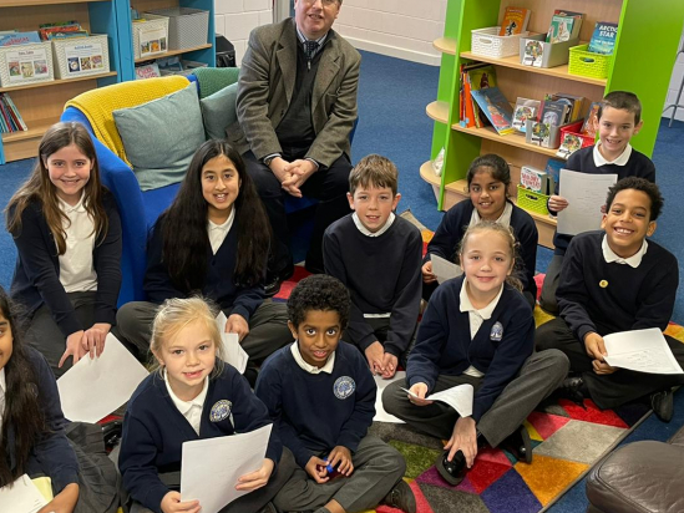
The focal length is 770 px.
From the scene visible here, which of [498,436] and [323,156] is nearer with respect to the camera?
[498,436]

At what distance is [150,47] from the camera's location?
16.5ft

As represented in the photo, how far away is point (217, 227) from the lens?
2702 millimetres

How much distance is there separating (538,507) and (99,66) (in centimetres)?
379

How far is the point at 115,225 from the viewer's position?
268cm

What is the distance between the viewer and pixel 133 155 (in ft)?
10.5

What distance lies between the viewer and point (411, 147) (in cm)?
526

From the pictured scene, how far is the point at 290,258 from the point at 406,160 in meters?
1.85

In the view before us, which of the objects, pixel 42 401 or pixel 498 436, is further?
pixel 498 436

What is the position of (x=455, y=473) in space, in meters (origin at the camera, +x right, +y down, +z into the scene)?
(0.34, 0.64, 2.26)

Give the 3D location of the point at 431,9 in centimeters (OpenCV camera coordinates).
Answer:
(87, -241, 757)

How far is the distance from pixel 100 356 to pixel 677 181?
390 cm

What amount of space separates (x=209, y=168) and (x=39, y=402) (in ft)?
3.39

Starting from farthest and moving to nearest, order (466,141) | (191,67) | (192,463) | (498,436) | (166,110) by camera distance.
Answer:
1. (191,67)
2. (466,141)
3. (166,110)
4. (498,436)
5. (192,463)

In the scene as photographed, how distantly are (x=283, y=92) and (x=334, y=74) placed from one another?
24 cm

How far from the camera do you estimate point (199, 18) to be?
207 inches

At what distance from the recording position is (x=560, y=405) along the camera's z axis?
106 inches

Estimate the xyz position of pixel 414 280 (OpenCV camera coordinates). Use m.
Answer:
(0.26, 0.09, 2.78)

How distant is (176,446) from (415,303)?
1.12 meters

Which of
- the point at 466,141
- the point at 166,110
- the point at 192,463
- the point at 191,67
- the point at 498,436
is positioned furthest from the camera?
the point at 191,67

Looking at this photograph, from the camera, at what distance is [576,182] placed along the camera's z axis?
3.22m

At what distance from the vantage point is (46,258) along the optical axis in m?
2.55

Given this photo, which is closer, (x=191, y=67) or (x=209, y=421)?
(x=209, y=421)
